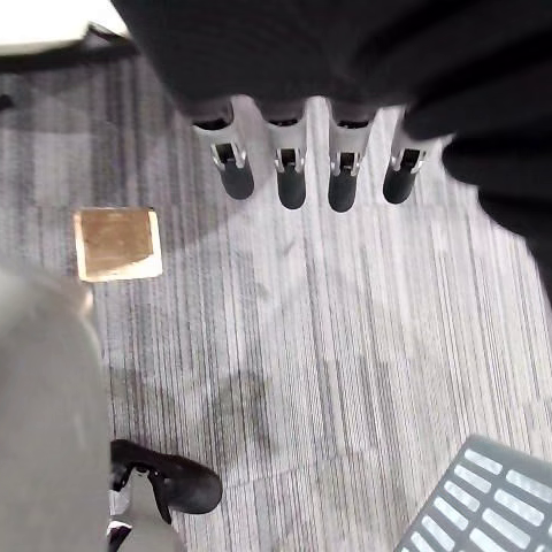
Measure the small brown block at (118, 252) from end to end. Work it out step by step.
Physical size ≈ 10.3 cm
Opposite edges: (115, 208), (120, 278)
Size in the image = √((120 − 115)² + (278 − 208)²) = 70 px
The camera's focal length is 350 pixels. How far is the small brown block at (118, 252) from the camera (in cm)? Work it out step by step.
Distance from the camera = focal length × physical size ÷ size in the image = 350 × 10.3 ÷ 70 = 51.5 cm
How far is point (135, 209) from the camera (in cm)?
51.8
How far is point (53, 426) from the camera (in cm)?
12.9
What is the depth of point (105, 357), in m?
0.491
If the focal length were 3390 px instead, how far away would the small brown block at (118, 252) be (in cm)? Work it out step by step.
Distance from the camera = focal length × physical size ÷ size in the image = 3390 × 10.3 ÷ 70 = 498.8 cm
